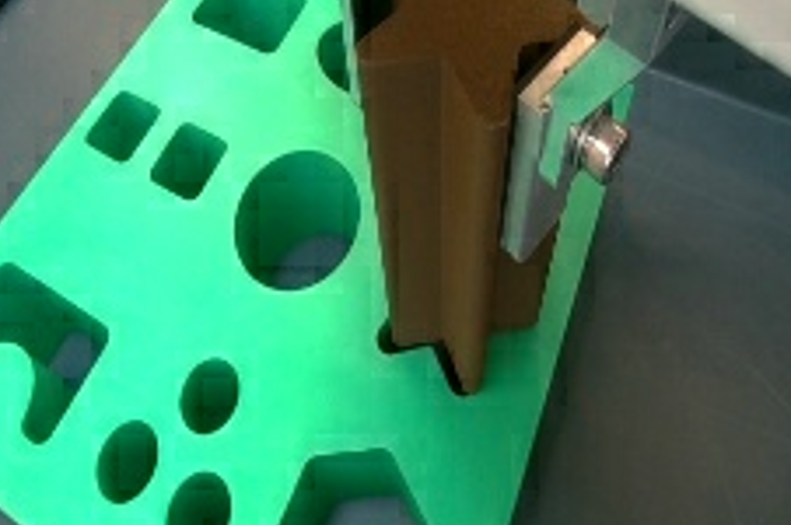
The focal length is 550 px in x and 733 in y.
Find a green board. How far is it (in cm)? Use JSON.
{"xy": [232, 393], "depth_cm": 21.5}
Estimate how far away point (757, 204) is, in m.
0.278
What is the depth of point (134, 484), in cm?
20.8
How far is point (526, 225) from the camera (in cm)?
12.5
